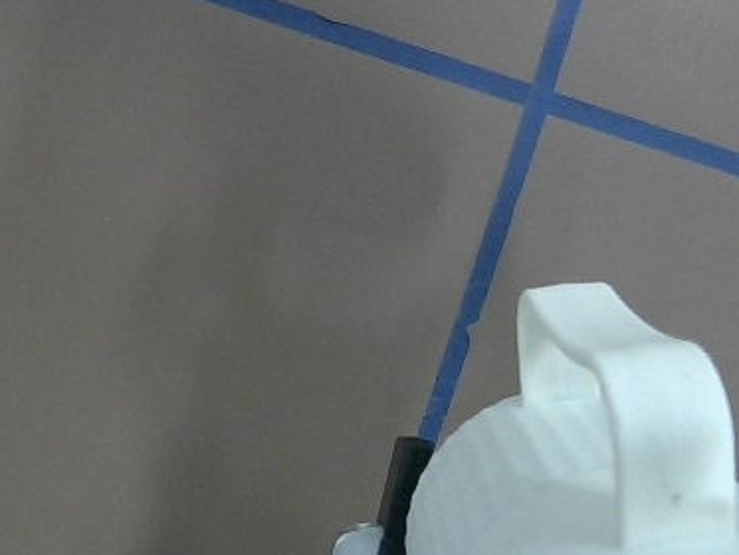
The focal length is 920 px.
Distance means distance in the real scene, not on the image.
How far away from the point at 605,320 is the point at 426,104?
241 mm

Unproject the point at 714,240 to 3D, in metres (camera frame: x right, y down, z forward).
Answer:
(0.151, -0.016, 0.403)

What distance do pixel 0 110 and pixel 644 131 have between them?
10.75 inches

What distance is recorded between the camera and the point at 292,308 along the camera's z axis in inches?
15.61

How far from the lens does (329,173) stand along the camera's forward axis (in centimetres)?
39.4

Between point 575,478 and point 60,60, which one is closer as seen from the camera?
point 575,478

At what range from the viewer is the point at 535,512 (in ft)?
0.521

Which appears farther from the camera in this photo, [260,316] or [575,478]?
[260,316]

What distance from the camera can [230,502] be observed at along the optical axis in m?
0.400

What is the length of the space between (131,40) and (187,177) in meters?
0.061

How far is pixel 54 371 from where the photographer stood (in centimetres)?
39.3

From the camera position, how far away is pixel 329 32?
1.283 feet

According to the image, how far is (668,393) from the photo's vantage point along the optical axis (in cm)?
14.6

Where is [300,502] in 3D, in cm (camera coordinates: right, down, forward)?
(-3.0, 9.8, 40.1)

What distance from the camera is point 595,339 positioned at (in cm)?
15.8

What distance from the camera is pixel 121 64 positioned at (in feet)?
1.274

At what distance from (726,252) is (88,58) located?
11.26 inches

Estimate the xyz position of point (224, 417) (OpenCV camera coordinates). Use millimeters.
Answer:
(-62, 60, 398)

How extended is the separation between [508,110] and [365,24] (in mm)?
71

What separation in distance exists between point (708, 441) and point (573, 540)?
27 millimetres
